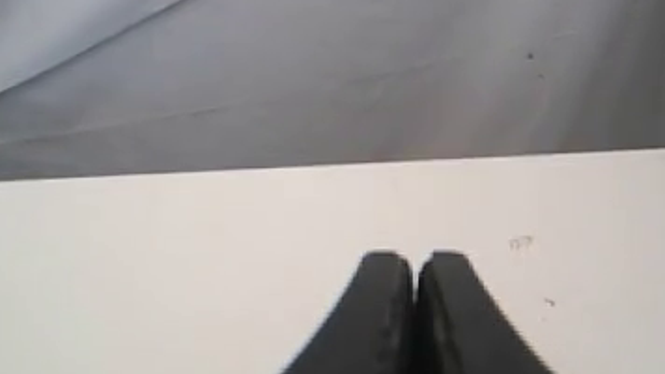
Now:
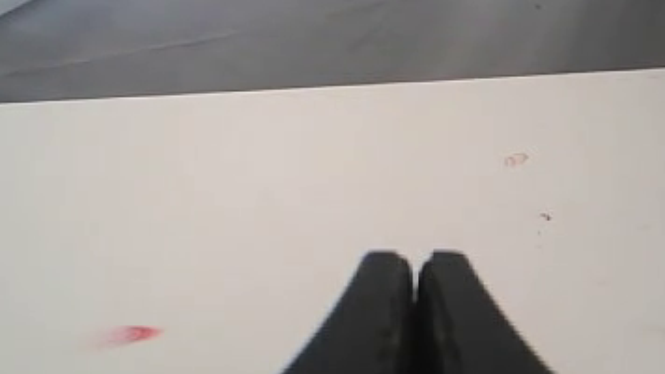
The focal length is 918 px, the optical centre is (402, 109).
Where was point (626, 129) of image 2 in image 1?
[629, 212]
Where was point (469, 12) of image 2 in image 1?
[474, 82]
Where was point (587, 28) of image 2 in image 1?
[590, 99]
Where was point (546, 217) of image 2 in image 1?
[550, 303]
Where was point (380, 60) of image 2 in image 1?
[386, 129]
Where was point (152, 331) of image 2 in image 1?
out of view
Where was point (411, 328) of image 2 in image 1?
on the gripper
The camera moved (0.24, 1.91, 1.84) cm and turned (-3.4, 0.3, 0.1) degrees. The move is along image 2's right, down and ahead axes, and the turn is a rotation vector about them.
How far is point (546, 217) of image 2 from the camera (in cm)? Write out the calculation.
In image 1: (550, 303)
Lens distortion: small
Without the rotation = (550, 303) rotated by (3.4, -0.3, -0.1) degrees = (544, 246)
Disparity in y = 246 − 217 = 29 px
Pixels from centre = 246 − 109 = 137 px
Depth = (focal length × move down − pixels from centre × move ahead) ÷ disparity = (918 × 1.91 − 137 × 1.84) ÷ 29 = (1753.38 − 252.08) ÷ 29 = 1501.3 ÷ 29 = 51.8 cm
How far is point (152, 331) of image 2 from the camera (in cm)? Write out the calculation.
In image 1: out of view, so can't triangulate
Depth ≈ 45.8 cm
